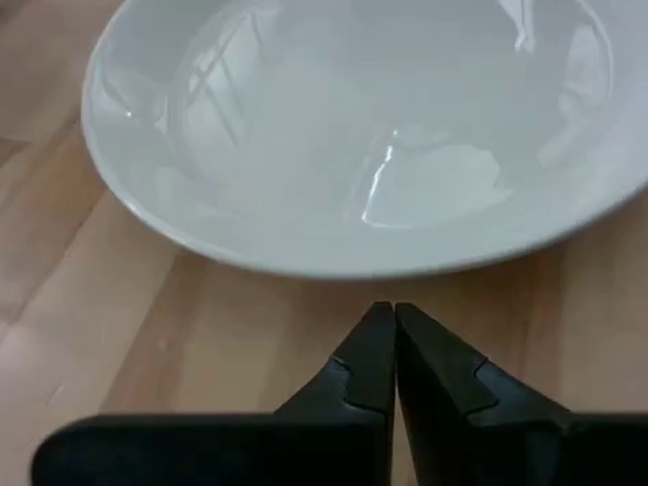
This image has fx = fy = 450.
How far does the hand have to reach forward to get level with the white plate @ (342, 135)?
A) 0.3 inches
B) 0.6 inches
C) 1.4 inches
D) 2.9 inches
D
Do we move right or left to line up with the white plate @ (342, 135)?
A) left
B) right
A
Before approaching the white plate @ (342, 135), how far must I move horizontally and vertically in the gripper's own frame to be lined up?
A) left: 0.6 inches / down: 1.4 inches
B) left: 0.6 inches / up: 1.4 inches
B
